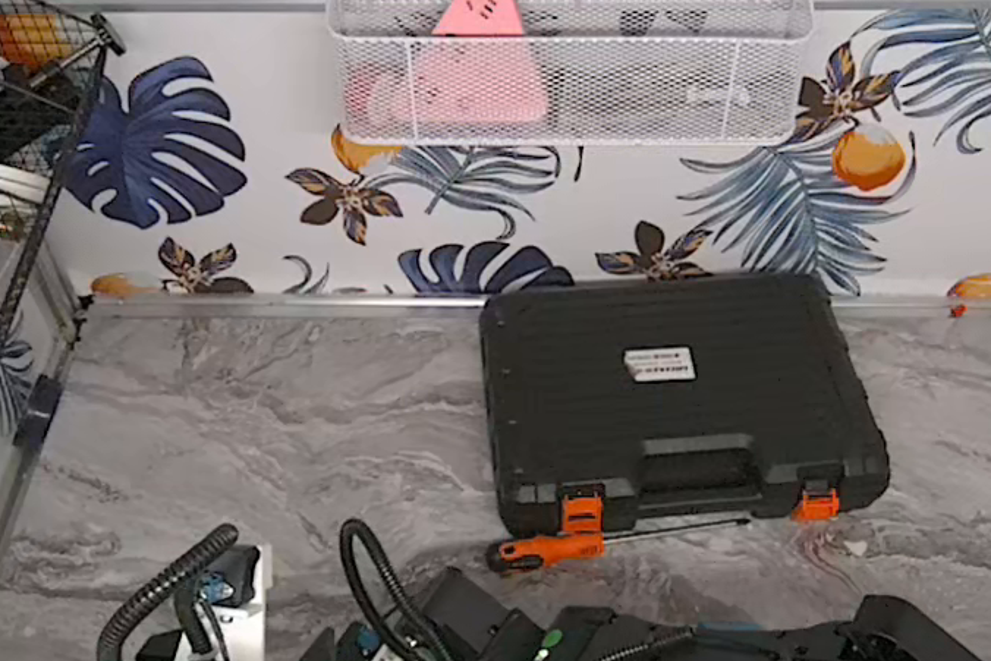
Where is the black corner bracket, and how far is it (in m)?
(49, 389), 1.163 m
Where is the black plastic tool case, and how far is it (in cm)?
(622, 397), 108.5 cm
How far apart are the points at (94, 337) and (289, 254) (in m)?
0.24
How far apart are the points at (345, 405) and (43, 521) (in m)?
0.32
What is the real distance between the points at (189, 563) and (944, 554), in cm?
80.6
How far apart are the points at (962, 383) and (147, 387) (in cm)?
87.5
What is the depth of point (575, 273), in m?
1.27
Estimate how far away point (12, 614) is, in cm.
99.9
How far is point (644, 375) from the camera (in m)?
1.08
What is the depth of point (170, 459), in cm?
111.7
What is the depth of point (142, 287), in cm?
128.6
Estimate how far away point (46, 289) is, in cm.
121.0
